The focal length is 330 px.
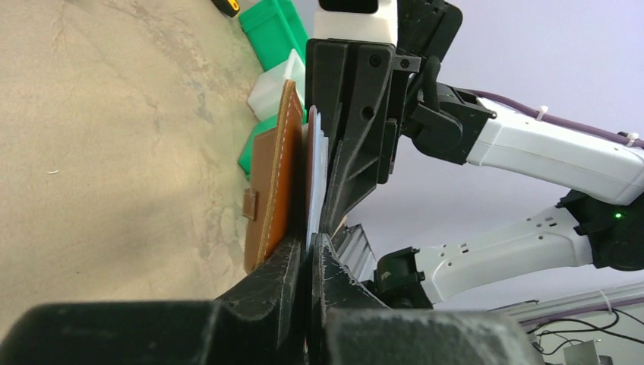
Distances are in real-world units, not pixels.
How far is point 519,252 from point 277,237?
381 millimetres

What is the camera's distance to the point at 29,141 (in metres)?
0.210

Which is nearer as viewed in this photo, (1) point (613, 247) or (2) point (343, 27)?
(2) point (343, 27)

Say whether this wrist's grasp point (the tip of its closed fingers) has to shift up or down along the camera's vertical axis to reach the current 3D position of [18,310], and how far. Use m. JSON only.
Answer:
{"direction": "down", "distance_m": 0.044}

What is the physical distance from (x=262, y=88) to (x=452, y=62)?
1.335ft

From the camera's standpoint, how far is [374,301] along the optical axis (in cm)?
6.9

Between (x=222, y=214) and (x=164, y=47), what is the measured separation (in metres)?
0.200

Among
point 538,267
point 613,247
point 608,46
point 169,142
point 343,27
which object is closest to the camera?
point 343,27

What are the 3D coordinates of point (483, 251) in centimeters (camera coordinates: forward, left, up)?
(41.4, -20.0, -8.6)

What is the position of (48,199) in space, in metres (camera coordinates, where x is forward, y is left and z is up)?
(0.209, 0.179, -0.010)

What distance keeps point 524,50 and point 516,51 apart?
13mm

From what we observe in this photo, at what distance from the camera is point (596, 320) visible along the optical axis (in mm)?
636

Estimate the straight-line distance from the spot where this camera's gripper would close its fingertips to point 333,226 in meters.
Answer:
0.051

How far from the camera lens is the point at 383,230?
30.83 inches

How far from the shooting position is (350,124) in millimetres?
210

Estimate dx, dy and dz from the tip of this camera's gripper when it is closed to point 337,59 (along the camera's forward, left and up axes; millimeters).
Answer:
(65, -15, 105)

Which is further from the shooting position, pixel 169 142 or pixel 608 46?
pixel 608 46

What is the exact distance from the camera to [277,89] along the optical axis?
47.6 cm

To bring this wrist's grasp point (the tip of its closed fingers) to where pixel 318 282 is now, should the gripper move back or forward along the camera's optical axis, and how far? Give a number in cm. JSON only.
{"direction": "back", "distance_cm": 6.2}

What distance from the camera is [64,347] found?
0.098 feet

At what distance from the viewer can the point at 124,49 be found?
31.3 centimetres

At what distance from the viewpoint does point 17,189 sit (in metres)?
0.195

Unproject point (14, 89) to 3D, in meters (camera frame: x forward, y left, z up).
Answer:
(0.213, 0.205, 0.062)

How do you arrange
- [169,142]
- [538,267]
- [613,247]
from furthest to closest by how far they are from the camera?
1. [538,267]
2. [613,247]
3. [169,142]

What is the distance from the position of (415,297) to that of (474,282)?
7.8cm

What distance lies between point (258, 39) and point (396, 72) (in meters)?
0.430

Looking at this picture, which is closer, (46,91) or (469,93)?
(46,91)
